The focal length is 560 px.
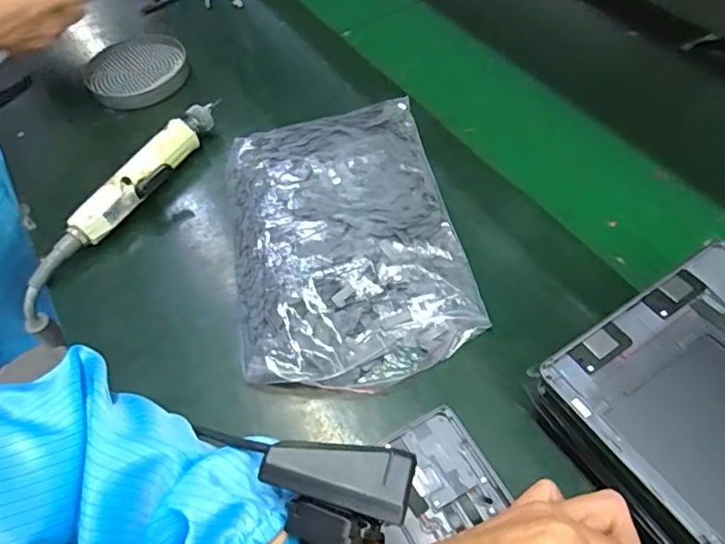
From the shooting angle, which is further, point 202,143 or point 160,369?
point 202,143

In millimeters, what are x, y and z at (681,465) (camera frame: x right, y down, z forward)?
(175, 106, 305)

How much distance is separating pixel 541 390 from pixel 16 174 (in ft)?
1.982

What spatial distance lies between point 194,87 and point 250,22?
0.444 feet

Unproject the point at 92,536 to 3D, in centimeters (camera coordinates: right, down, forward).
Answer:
(-12.7, 12.5, 26.3)

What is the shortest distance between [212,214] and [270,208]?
0.244 ft

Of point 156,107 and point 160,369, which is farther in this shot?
point 156,107

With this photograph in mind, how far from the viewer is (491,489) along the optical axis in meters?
0.330

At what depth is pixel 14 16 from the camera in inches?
20.72

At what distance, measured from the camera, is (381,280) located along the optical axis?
17.00 inches

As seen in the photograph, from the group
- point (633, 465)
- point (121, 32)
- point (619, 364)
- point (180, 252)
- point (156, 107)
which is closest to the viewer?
point (633, 465)

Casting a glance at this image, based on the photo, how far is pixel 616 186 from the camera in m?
0.524

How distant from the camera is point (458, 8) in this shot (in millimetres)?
984

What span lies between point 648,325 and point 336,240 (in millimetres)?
231

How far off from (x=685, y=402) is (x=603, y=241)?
201 mm

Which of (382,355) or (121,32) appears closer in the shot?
(382,355)

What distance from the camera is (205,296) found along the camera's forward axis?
464 mm

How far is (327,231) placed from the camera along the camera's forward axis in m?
0.454

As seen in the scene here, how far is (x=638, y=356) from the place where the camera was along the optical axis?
1.120 feet

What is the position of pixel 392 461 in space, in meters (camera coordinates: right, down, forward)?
(0.014, 0.087, 0.256)

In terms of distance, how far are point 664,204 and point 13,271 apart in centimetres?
74.4

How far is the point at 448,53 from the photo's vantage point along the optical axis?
0.645 m

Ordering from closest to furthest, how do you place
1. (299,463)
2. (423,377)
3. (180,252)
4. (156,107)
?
1. (299,463)
2. (423,377)
3. (180,252)
4. (156,107)
